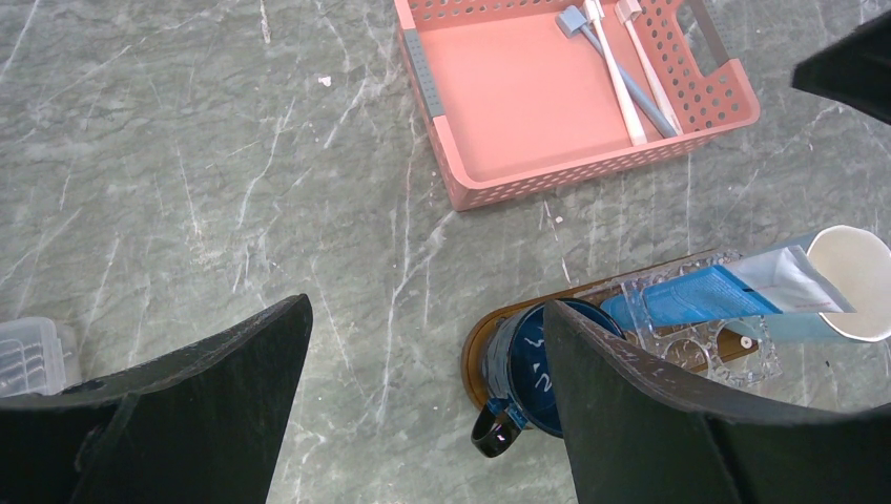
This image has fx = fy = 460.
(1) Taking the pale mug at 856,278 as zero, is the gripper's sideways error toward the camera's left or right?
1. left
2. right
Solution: 1
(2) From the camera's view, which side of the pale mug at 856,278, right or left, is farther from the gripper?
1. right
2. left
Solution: 1
